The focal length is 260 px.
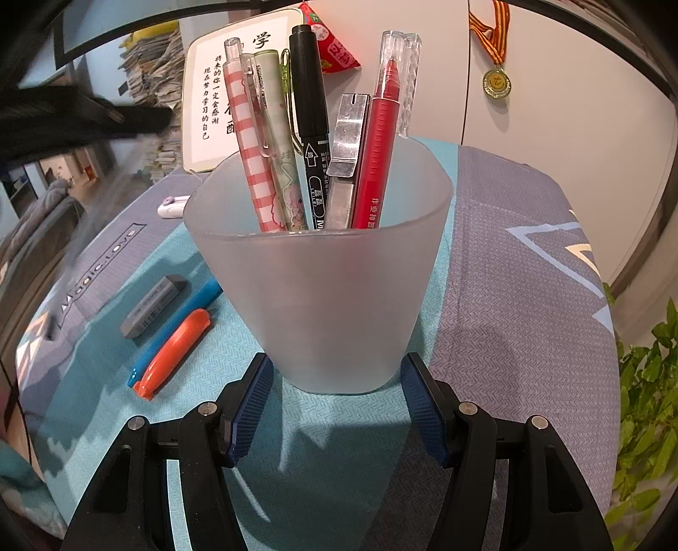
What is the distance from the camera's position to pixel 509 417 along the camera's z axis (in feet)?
0.317

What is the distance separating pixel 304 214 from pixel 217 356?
0.311ft

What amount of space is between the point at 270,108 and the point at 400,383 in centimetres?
12.8

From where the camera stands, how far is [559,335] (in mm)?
119

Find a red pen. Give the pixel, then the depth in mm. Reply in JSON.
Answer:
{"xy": [379, 143], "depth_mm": 75}

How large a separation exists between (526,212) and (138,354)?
346 mm

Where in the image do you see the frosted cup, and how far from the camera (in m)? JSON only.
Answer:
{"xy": [318, 271], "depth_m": 0.055}

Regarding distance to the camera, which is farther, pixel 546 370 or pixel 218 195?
pixel 546 370

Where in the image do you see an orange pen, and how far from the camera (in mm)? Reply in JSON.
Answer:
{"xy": [176, 352], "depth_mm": 127}

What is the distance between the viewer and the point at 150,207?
269 mm

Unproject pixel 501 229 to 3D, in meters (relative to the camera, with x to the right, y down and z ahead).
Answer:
(0.137, -0.050, 0.184)

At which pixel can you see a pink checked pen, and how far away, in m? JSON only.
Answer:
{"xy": [250, 140], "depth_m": 0.074}

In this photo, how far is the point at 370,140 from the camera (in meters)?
0.075

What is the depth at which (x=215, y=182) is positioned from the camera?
7.5cm

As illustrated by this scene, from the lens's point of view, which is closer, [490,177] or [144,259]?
[144,259]

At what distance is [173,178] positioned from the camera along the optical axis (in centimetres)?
31.6

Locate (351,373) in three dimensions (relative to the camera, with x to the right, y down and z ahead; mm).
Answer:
(6, 32, 96)

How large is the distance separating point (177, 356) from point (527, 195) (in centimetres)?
34.9

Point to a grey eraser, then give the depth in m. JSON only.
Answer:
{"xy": [153, 305], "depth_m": 0.149}

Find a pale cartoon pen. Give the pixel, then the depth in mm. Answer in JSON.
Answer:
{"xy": [279, 161], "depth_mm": 81}

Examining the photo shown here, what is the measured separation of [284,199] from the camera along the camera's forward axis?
0.087 meters

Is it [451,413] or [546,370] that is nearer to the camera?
[451,413]

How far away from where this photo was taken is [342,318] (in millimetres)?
68
